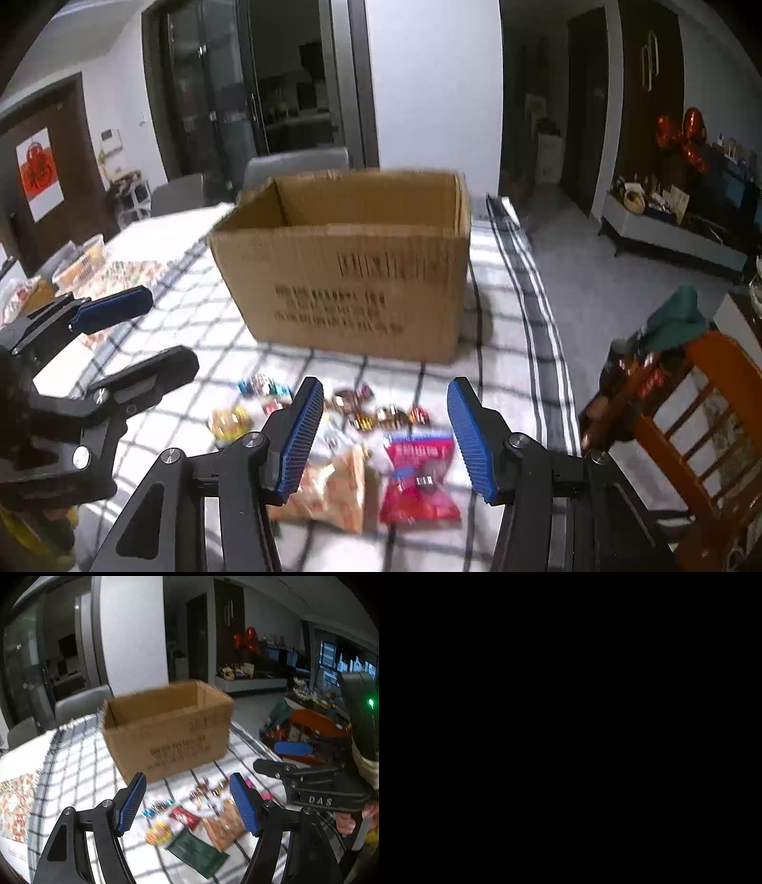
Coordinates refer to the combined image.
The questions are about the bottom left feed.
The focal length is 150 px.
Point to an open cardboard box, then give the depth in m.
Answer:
(170, 730), 0.229 m

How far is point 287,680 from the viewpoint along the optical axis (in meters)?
2.76

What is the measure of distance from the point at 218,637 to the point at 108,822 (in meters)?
2.69

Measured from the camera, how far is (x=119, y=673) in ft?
3.87

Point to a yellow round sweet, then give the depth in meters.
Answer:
(157,833), 0.194 meters

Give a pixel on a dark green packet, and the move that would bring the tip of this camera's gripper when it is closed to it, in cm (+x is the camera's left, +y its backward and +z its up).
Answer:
[198,853], offset (-1.6, -4.0, -14.3)

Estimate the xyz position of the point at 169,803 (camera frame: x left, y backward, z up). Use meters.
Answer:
(0.034, -0.245, -0.122)

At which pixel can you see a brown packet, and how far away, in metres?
(225, 827), 0.182 metres

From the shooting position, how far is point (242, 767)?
1.052ft

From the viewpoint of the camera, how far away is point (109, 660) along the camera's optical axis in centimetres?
106.3

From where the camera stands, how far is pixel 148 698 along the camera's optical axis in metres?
0.33

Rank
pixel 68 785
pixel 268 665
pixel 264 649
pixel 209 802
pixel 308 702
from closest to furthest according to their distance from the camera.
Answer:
pixel 209 802 < pixel 68 785 < pixel 308 702 < pixel 264 649 < pixel 268 665

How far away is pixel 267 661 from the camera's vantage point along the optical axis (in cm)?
253.3

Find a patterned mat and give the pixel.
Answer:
[14,803]

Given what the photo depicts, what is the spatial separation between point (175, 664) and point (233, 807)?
3.62 m

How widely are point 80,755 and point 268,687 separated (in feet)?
10.60

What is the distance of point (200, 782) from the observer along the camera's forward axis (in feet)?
0.96

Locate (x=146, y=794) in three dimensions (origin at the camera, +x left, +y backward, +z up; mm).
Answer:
(85, -273, -117)

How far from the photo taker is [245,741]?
0.40 metres

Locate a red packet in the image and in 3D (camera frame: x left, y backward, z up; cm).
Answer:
(185, 815), at (0.5, -21.9, -13.1)

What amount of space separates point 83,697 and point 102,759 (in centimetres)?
46.2

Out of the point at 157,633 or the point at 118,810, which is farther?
the point at 157,633

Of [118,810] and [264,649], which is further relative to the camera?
[264,649]
